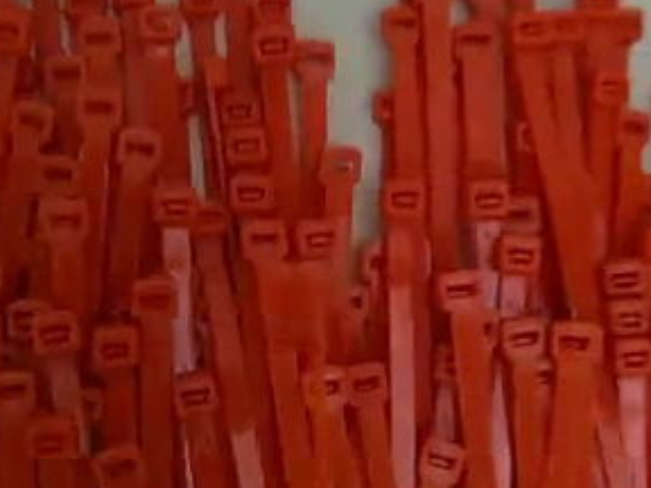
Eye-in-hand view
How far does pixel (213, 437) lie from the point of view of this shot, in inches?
7.2 inches.
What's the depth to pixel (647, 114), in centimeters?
21.3 centimeters.
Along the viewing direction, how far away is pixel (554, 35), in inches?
8.0 inches.
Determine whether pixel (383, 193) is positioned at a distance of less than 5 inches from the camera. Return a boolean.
False
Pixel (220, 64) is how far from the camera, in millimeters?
196 millimeters.
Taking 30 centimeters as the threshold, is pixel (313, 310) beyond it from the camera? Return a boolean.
False
